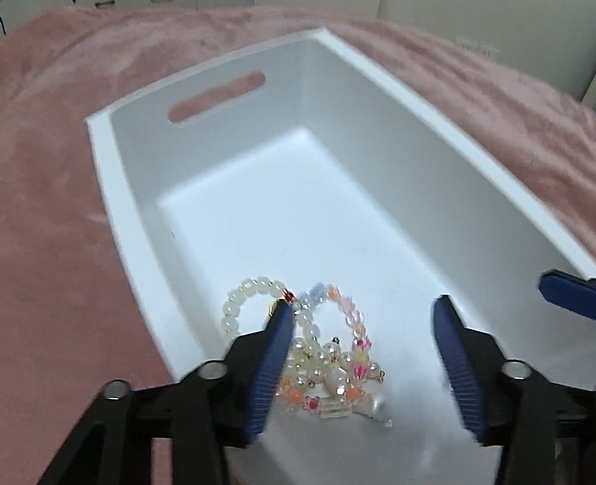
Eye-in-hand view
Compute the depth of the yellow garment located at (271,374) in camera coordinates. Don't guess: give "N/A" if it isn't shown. N/A
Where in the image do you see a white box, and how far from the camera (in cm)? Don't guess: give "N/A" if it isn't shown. (473,165), 15.2cm
